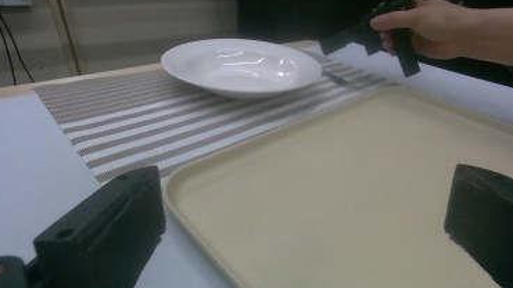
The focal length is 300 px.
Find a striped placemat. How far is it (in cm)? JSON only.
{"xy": [139, 119], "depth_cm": 32.3}
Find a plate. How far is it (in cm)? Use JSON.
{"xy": [246, 69], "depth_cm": 46.1}
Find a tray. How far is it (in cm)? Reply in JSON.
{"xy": [311, 208], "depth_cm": 23.2}
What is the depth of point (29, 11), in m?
1.137
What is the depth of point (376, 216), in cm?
23.1
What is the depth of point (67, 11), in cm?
122.2
